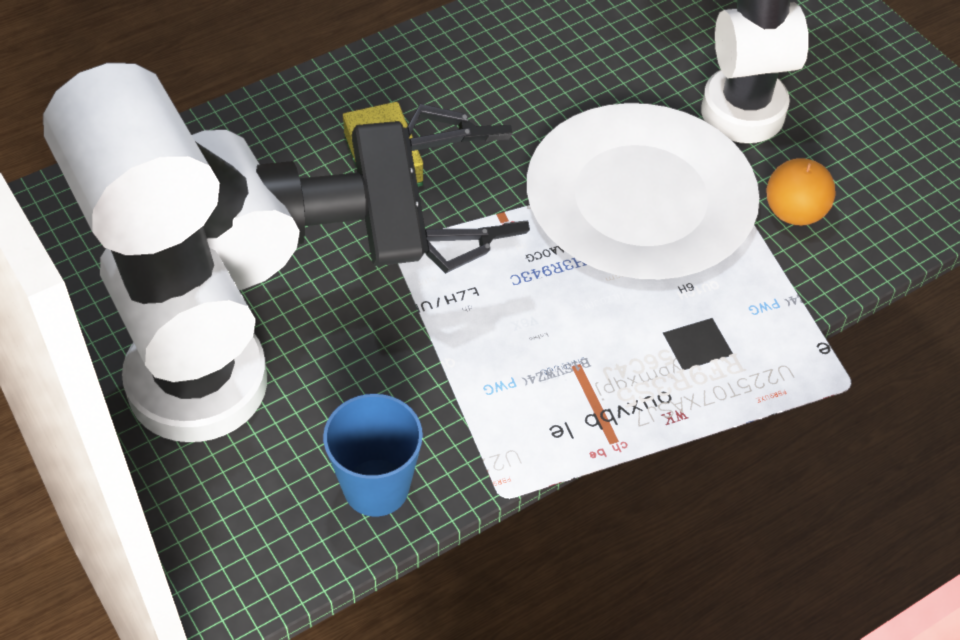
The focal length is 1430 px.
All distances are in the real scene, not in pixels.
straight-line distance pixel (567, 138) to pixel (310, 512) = 0.5 meters
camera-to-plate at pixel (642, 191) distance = 1.6 meters
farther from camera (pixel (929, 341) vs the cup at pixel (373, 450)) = pixel (929, 341)
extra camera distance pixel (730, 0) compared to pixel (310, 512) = 0.4 meters
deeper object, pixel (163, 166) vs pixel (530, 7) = pixel (530, 7)
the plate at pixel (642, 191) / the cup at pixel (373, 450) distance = 0.4 meters
